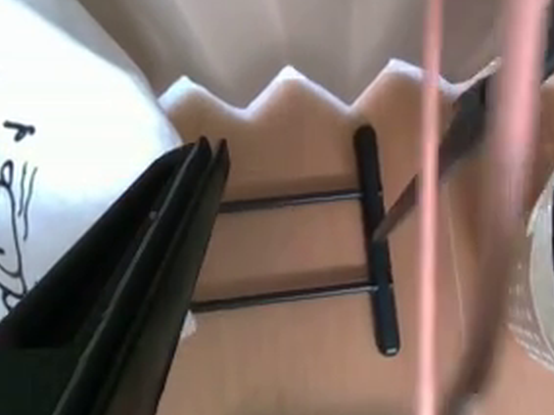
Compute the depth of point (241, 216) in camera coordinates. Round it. Approx. 113 cm
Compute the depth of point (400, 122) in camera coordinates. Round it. Approx. 114 cm
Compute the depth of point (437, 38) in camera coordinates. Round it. Approx. 85 cm
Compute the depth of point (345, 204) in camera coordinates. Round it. Approx. 112 cm
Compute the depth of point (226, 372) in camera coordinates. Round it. Approx. 109 cm
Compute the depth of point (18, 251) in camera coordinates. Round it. Approx. 53 cm
